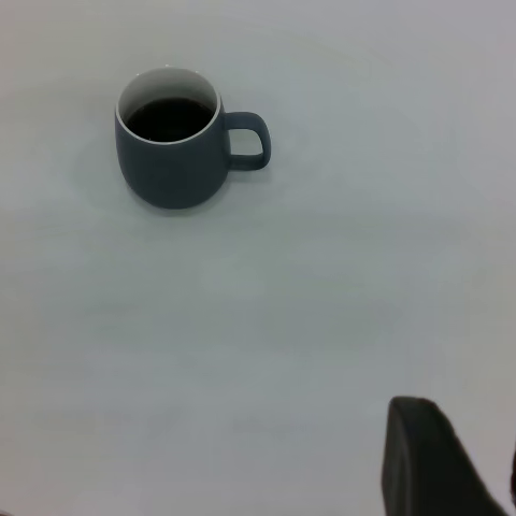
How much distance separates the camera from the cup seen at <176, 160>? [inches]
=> 20.1 in
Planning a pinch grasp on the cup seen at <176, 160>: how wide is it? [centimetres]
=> 10.1 cm
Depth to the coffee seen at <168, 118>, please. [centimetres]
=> 56.7 cm
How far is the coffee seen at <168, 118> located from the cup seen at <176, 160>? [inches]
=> 2.8 in
